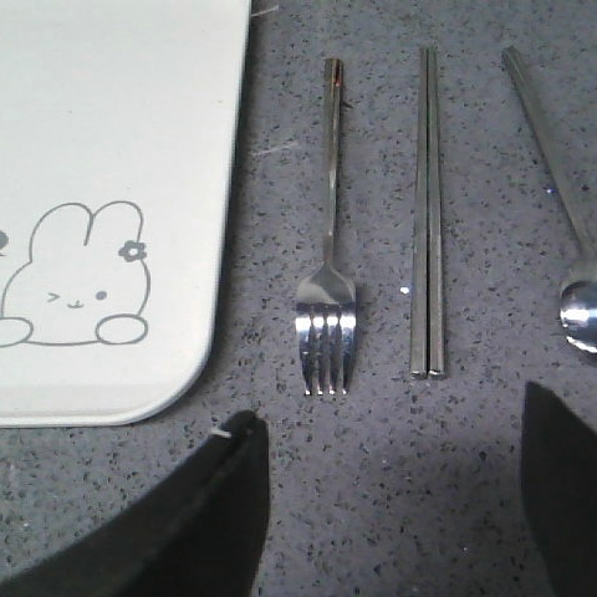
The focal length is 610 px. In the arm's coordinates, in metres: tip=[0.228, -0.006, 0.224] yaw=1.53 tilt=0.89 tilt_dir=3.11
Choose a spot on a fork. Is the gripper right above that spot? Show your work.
Fork: pixel (325, 292)
Where the gripper would land: (409, 541)
Offset right in the picture ≈ -0.032 m
Offset up in the picture ≈ 0.096 m
Picture right, in the arm's axes = (cos(yaw), sin(yaw)) = (cos(1.53), sin(1.53)) = (0.041, 0.999)
Picture up, in the arm's axes = (-sin(yaw), cos(yaw)) = (-0.999, 0.041)
Move = offset right × picture right + offset up × picture up = -0.032 × (0.041, 0.999) + 0.096 × (-0.999, 0.041) = (-0.097, -0.028) m
Target = tip + move = (0.228, -0.006) + (-0.097, -0.028) = (0.131, -0.034) m
Length of the move = √((-0.097)² + (-0.028)²) = 0.101 m
Lined up (within 0.02 m)? 0.101 ≥ 0.02, so no
